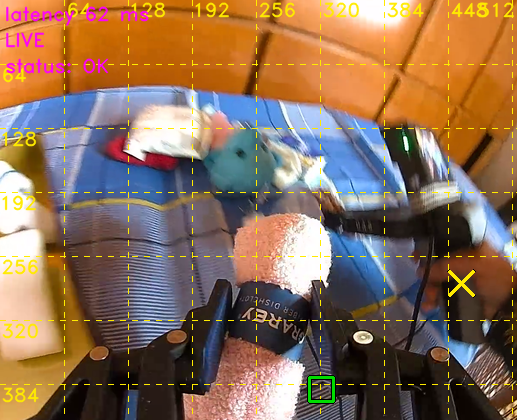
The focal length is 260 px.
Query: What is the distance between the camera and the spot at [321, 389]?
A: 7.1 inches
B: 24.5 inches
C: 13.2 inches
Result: A: 7.1 inches
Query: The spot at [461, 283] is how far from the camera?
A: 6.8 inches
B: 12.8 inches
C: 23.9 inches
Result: A: 6.8 inches
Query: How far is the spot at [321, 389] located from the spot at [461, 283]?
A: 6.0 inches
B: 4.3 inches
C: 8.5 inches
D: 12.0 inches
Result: A: 6.0 inches
